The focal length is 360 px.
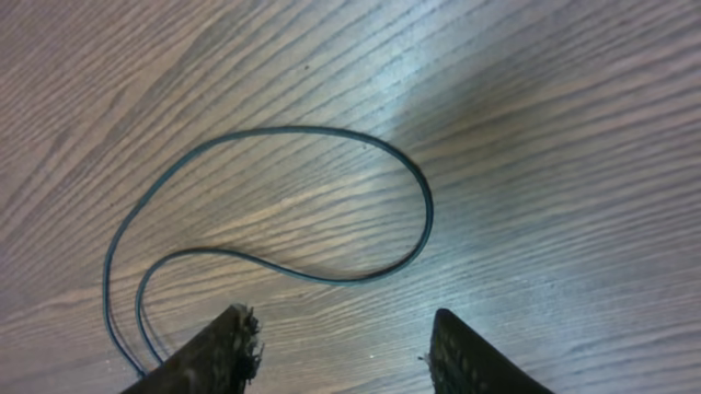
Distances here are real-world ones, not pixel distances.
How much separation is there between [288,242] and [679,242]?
23.7 cm

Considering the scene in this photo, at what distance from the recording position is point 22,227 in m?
0.328

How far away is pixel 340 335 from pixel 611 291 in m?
0.186

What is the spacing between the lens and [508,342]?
0.244 metres

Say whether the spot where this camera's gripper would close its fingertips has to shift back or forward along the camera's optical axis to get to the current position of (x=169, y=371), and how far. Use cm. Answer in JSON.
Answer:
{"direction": "back", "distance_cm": 3.4}

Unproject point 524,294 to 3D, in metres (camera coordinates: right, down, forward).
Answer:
(0.114, 0.065, 0.229)

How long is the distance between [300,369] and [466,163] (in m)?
0.220

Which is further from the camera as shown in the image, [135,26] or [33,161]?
[33,161]

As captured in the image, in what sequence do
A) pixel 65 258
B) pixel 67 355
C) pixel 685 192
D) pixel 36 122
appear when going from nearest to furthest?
1. pixel 685 192
2. pixel 36 122
3. pixel 65 258
4. pixel 67 355

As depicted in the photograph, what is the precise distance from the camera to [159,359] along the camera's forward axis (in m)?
0.343

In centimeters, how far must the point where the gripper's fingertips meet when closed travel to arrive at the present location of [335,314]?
18.6

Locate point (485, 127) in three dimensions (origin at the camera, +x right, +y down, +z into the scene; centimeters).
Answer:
(7.8, -3.8, 20.0)

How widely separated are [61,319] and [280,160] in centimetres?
31.5

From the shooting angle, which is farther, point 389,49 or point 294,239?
point 294,239

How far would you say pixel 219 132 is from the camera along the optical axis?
24.3 cm

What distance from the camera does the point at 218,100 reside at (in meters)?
0.235

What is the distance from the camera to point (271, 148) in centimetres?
23.8

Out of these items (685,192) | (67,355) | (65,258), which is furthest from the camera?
(67,355)

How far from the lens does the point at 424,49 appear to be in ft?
0.638

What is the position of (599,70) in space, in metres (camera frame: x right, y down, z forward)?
(0.127, -0.063, 0.178)

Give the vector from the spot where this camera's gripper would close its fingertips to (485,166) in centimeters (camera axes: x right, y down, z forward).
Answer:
(8.1, -5.1, 11.3)

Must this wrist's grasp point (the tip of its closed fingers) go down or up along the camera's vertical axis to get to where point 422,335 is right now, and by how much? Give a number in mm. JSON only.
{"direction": "down", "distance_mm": 68}

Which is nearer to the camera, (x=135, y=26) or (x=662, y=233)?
(x=662, y=233)

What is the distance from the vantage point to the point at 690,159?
182mm

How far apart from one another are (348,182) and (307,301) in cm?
10.5

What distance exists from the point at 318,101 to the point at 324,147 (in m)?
0.029

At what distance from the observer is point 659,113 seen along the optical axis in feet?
0.583
